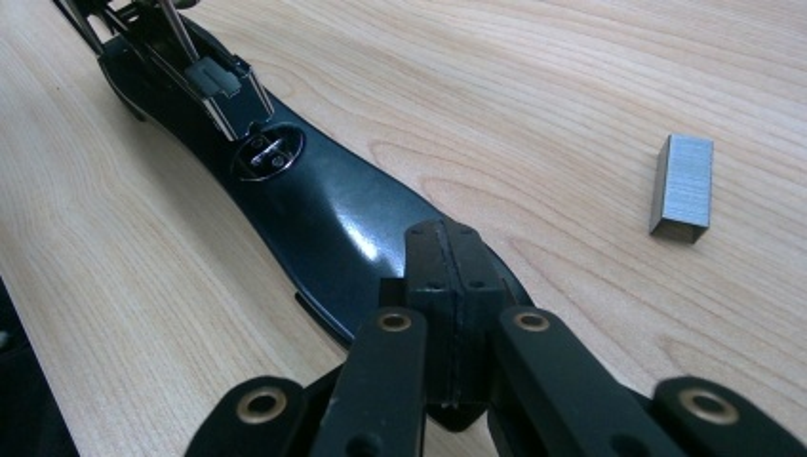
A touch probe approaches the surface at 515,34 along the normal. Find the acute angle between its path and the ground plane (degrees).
~90 deg
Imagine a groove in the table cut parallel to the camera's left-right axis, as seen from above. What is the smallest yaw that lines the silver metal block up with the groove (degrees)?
~69 deg
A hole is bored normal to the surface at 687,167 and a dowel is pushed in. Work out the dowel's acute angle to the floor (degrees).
~88 deg
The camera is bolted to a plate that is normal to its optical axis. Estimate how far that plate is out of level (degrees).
~33 deg
